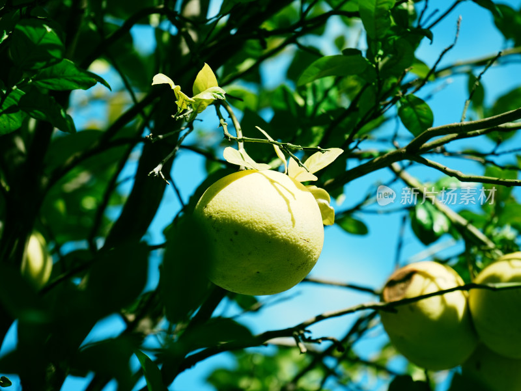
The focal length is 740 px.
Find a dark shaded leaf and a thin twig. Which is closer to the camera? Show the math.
Dark shaded leaf: at (184, 270), depth: about 60.0 cm
Thin twig: at (476, 85), depth: about 93.6 cm
Compare the depths: 60.0 < 93.6
Closer to the camera: dark shaded leaf
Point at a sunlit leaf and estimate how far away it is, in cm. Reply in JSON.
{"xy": [66, 77], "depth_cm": 86.7}
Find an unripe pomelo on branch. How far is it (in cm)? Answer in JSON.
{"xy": [260, 231], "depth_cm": 78.2}
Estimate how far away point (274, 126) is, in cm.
118.8
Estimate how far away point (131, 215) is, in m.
1.023
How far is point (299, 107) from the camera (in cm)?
120.3
